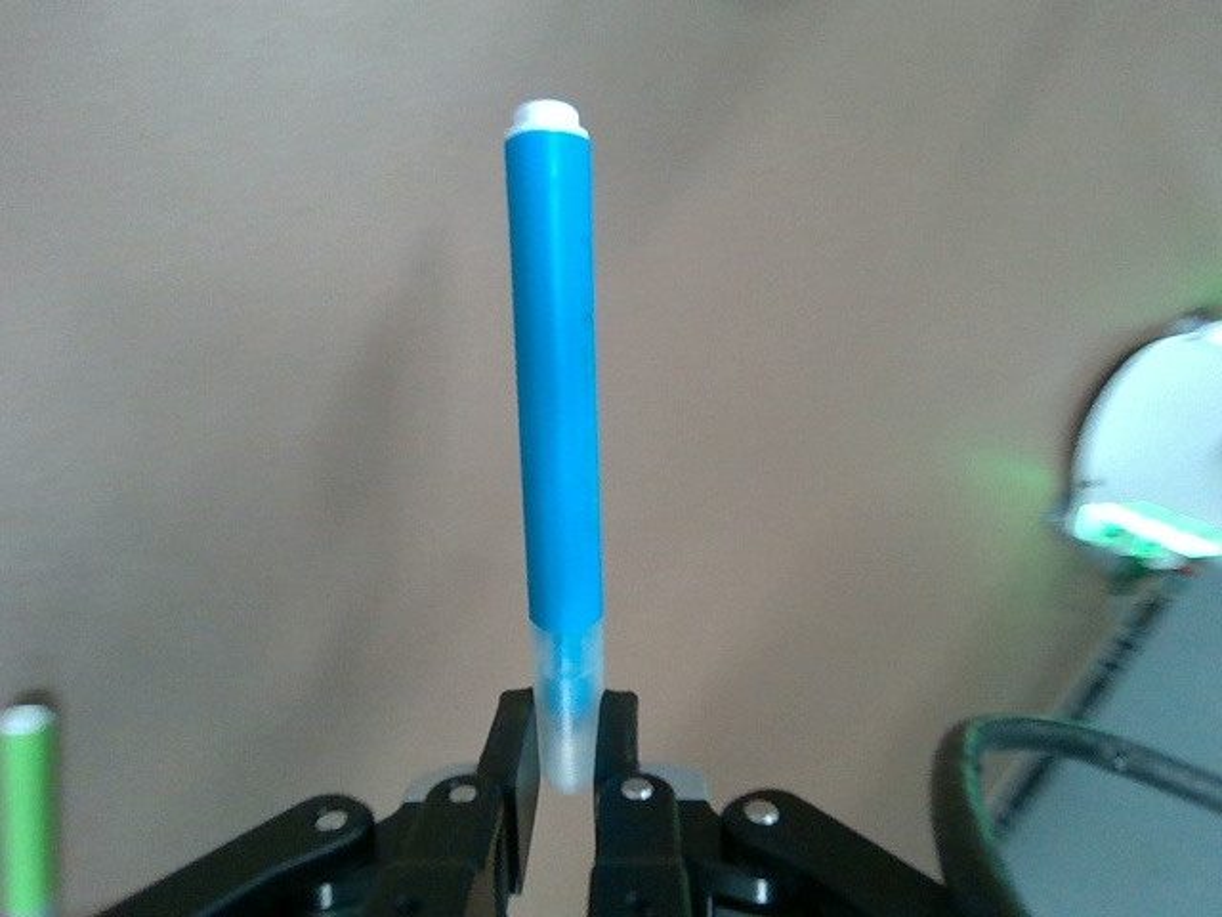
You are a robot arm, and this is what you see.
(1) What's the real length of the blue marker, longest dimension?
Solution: Roughly 0.127 metres.
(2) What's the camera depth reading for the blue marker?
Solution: Approximately 0.127 metres.
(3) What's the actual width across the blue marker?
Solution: Approximately 0.014 metres.
